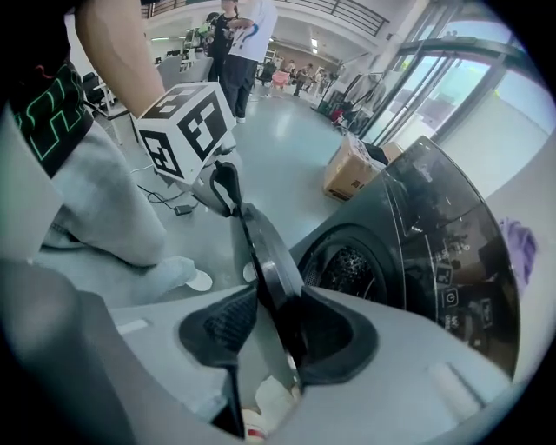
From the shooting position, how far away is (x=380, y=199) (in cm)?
24.3

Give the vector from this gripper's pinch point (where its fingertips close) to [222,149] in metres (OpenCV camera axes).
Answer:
(-0.067, -0.149, 0.044)

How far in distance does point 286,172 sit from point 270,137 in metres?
0.595

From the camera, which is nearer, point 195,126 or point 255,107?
point 195,126

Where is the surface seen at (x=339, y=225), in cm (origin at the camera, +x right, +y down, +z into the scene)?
(18.3, 0.9, 37.8)

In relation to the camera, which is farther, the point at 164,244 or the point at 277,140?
the point at 277,140

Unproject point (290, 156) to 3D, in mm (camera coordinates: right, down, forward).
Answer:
(123, -706, 1315)

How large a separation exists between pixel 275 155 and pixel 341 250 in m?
1.204

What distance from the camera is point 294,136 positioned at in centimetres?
154.3

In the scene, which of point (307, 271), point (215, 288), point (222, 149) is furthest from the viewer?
point (215, 288)

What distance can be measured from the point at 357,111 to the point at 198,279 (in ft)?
10.611

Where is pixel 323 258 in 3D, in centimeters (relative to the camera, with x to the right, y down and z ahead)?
(16.3, 13.3, 45.8)

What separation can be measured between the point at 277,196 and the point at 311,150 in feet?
3.018

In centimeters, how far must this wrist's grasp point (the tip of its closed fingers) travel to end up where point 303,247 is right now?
49.4

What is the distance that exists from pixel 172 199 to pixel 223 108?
98.5 centimetres

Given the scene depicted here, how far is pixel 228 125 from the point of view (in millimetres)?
129

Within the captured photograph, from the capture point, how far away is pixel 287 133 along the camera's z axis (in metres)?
1.540

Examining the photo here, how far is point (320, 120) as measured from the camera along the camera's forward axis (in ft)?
7.098

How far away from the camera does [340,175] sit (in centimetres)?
98.6

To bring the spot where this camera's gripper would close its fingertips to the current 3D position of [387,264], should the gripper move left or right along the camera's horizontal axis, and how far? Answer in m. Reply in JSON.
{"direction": "right", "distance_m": 0.187}

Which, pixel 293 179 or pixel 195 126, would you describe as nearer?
pixel 195 126

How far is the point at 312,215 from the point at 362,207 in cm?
75.4

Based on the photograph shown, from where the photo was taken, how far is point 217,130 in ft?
0.391

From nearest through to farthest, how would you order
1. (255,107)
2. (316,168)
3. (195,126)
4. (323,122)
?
1. (195,126)
2. (316,168)
3. (255,107)
4. (323,122)

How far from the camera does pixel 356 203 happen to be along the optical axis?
0.327m

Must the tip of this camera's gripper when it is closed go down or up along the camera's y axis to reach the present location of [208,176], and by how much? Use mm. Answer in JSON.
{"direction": "up", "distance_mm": 120}

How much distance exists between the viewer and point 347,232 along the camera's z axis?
0.330m
